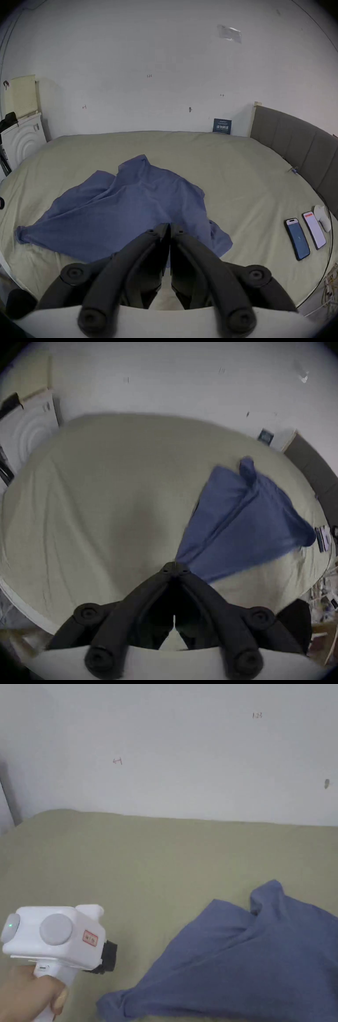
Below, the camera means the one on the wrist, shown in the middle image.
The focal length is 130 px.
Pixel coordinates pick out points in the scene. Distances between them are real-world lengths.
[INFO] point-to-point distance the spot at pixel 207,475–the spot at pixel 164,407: 755 mm.
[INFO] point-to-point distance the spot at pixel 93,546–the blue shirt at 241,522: 363 mm.
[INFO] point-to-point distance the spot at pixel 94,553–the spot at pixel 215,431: 853 mm.
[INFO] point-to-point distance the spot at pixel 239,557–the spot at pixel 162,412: 1012 mm.
